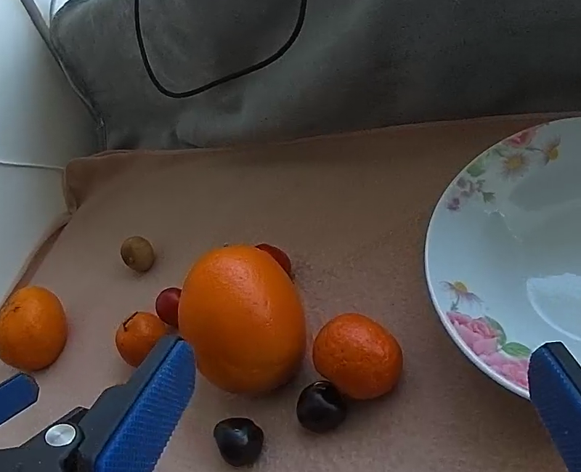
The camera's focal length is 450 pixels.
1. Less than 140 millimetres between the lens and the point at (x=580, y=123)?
No.
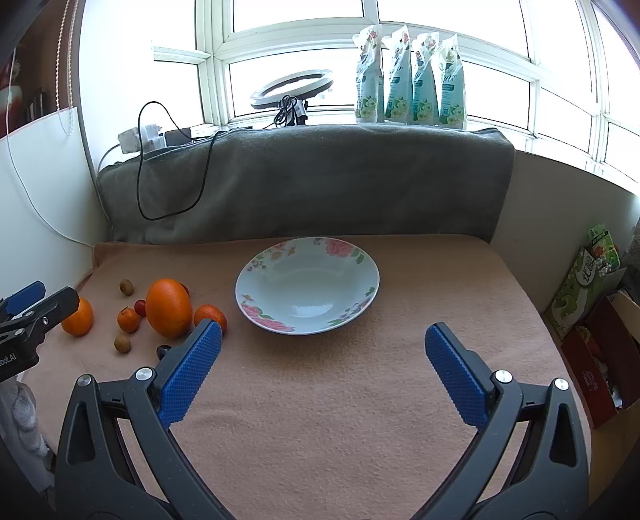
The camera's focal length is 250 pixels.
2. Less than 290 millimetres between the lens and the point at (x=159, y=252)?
No.
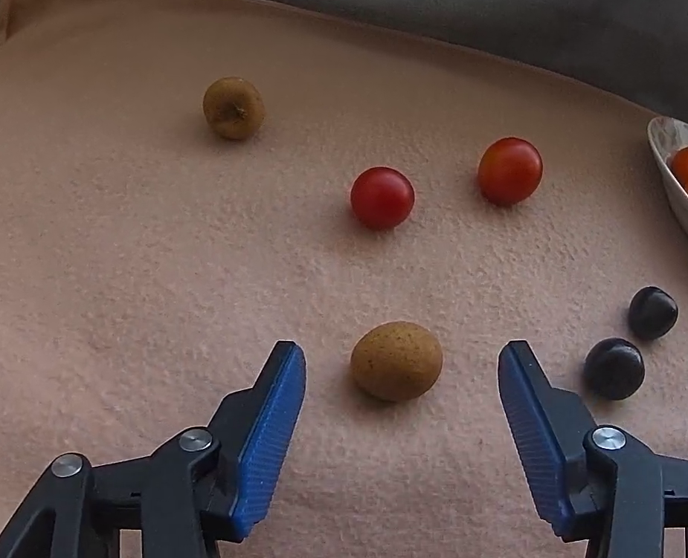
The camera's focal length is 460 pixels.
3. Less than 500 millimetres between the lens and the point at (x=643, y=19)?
Yes.
